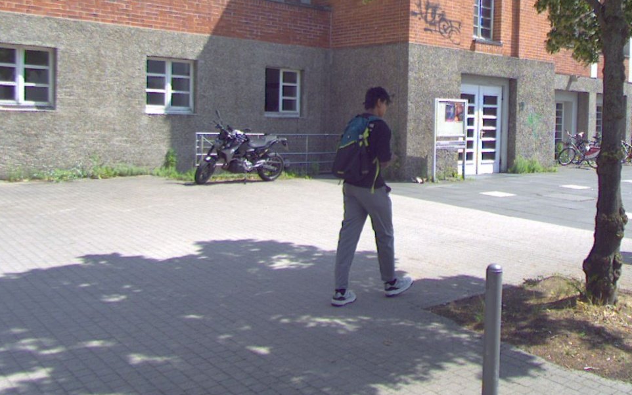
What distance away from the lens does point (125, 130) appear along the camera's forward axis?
45.5 ft

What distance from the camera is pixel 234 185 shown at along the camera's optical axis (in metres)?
12.7

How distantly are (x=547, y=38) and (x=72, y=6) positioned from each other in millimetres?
10097

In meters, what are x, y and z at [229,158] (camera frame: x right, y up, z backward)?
(-1.66, 0.74, -12.91)

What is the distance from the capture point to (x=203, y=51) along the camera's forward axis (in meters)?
14.6

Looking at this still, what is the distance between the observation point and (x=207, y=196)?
440 inches

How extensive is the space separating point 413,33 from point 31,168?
328 inches

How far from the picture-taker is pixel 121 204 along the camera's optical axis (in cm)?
1014

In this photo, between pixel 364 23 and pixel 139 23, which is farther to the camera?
pixel 364 23

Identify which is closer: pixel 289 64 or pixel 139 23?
pixel 139 23

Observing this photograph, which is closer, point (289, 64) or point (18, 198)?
point (18, 198)

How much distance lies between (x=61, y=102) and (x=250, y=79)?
4248 mm

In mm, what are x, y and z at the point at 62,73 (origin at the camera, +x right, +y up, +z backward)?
(-4898, 2325, -12994)

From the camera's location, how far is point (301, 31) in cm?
1623

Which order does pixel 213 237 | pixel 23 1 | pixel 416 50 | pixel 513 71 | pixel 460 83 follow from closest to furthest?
pixel 213 237 < pixel 23 1 < pixel 416 50 < pixel 460 83 < pixel 513 71

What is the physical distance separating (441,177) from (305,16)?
17.0ft

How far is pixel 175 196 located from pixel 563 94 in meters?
16.8

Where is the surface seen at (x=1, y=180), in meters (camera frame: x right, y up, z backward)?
(-5.70, 0.33, -12.51)

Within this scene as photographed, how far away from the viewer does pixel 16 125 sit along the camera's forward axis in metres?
12.6

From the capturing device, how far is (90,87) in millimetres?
13338

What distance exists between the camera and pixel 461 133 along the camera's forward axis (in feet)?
49.4

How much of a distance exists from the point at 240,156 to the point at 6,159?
4.25 meters

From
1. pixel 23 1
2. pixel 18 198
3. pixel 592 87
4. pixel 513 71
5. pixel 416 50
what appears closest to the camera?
pixel 18 198
